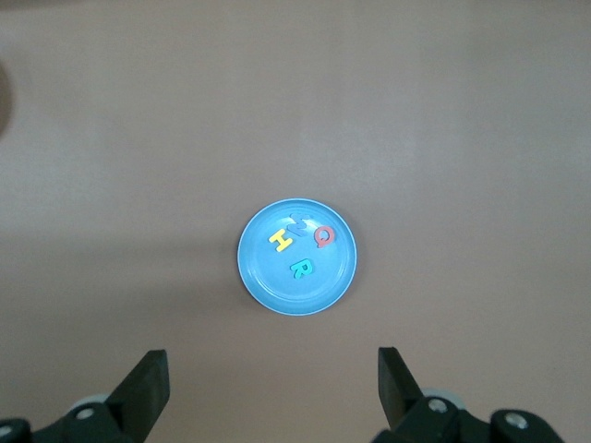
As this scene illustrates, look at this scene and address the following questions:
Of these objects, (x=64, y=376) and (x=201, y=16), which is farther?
(x=64, y=376)

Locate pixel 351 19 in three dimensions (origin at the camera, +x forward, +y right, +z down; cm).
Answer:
(59.0, 9.0, -33.8)

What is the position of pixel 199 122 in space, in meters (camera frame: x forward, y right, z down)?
(0.603, -0.165, -0.170)

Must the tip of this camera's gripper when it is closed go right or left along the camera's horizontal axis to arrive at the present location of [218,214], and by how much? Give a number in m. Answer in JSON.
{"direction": "left", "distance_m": 0.125}

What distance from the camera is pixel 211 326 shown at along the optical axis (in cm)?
62.8

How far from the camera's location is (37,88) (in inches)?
23.63

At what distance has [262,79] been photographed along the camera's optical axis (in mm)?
598

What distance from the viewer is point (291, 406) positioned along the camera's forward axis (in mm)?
638

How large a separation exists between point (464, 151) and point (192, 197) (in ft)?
1.539

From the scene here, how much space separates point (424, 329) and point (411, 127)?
0.351 metres

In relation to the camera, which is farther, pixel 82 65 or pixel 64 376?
pixel 64 376

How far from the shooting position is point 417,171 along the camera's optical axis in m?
0.607

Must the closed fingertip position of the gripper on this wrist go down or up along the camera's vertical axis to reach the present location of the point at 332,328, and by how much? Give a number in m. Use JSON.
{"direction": "down", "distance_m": 0.125}

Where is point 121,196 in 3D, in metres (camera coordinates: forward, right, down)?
(0.612, -0.303, -0.046)

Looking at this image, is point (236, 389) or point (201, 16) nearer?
point (201, 16)

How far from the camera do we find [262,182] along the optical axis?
0.610 m

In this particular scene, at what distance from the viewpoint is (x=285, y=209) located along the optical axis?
1.982 feet

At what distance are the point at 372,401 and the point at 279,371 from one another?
6.93 inches

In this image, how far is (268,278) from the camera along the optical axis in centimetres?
61.5

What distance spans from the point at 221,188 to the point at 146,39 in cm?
27.9

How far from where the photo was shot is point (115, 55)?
596 mm

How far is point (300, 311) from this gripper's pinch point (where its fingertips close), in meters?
0.448

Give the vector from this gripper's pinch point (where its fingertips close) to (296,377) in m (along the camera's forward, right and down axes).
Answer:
(0.470, 0.010, 0.215)

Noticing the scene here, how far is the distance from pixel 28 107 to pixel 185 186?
29.9 centimetres

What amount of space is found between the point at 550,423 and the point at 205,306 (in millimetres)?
652
